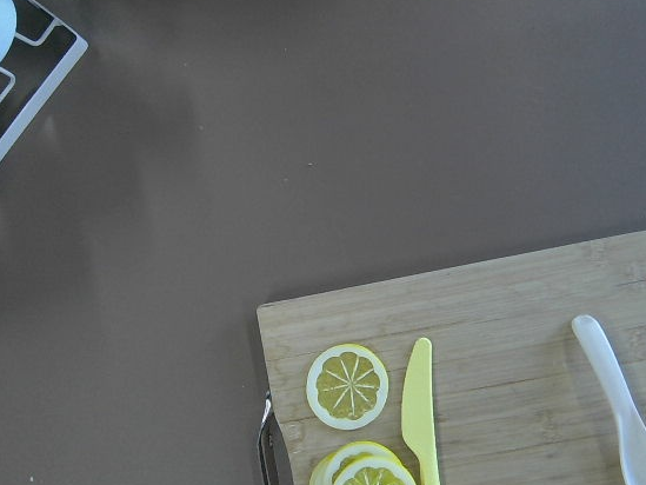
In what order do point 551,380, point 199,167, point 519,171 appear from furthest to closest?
point 199,167, point 519,171, point 551,380

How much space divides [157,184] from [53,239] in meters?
0.09

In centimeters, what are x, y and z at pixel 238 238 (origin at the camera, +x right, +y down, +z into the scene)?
(-6.5, -0.3, 42.3)

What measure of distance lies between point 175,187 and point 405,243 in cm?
18.3

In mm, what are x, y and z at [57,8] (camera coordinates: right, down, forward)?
(-218, -192, 455)

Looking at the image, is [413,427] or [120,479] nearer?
[413,427]

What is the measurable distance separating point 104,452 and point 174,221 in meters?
0.18

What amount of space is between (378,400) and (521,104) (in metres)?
0.24

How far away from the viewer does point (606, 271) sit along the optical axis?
37.8 cm

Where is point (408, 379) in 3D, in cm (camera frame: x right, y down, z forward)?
(6.0, 9.6, 38.1)

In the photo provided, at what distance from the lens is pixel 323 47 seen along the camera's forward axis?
42.9 cm

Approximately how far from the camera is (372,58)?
425 millimetres

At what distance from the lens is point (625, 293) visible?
0.38 metres

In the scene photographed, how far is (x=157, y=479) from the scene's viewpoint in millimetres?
412

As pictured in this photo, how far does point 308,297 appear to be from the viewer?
0.40 metres

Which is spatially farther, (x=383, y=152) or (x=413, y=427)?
(x=383, y=152)

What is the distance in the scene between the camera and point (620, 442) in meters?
0.36

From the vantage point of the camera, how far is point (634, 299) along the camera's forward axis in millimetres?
375

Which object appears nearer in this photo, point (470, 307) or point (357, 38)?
point (470, 307)

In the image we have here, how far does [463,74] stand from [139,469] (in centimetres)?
38.7

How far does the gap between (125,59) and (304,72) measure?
0.478 feet

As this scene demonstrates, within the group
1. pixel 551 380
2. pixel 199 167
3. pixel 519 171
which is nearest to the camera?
pixel 551 380

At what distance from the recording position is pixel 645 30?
1.328 ft
